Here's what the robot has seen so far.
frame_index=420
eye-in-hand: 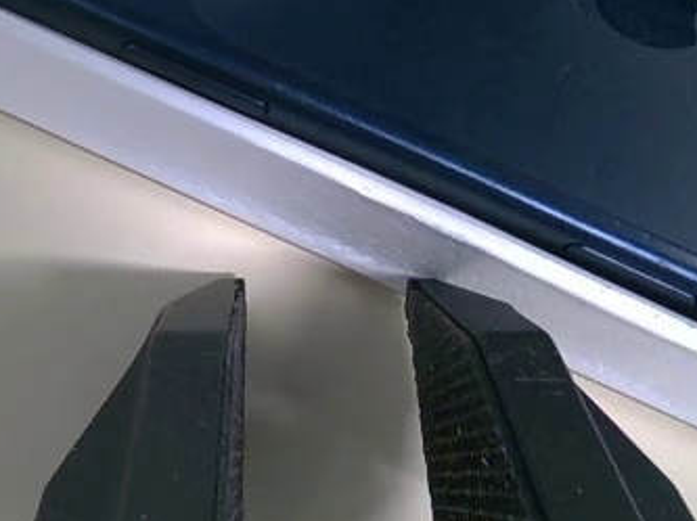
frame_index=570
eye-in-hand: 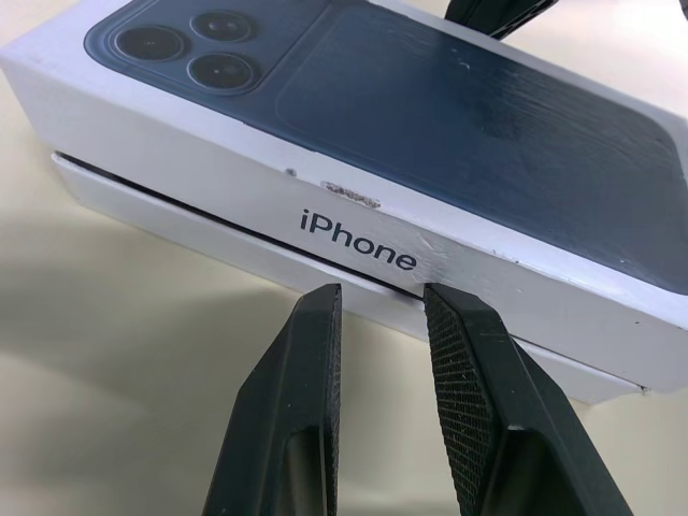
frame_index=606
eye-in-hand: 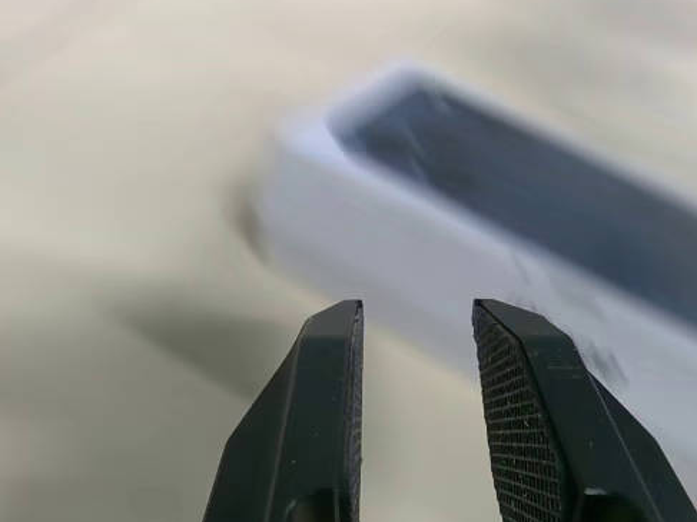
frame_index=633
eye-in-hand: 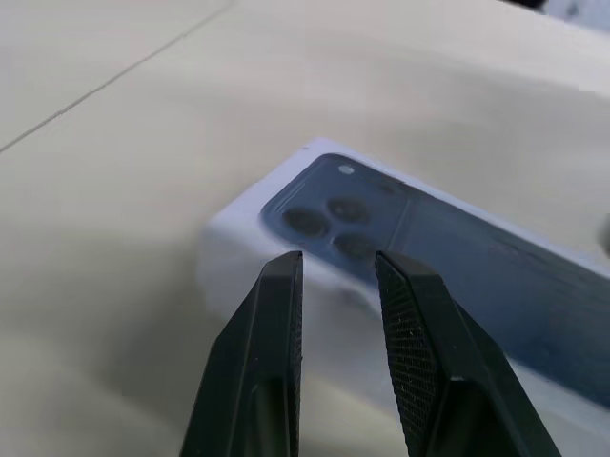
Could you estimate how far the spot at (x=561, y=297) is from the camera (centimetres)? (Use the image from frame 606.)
Approximately 11.7 centimetres.
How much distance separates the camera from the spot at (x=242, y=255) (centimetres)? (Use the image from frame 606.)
Approximately 15.7 centimetres.
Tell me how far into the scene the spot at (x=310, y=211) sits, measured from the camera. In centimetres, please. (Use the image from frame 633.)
Approximately 12.7 centimetres.
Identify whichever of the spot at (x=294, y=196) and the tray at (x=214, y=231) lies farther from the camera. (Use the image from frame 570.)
The tray at (x=214, y=231).
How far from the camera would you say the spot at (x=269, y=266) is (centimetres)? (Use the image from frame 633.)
Approximately 8.5 centimetres.
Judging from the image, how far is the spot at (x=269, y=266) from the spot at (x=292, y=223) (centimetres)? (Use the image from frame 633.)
Approximately 3.7 centimetres.
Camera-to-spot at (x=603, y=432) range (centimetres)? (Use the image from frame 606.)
Approximately 6.2 centimetres.
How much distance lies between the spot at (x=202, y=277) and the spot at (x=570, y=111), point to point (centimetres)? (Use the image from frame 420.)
Approximately 4.8 centimetres.
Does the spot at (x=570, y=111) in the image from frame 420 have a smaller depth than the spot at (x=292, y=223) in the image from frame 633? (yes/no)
Yes.
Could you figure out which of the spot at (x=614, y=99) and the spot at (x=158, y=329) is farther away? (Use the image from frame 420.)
The spot at (x=614, y=99).
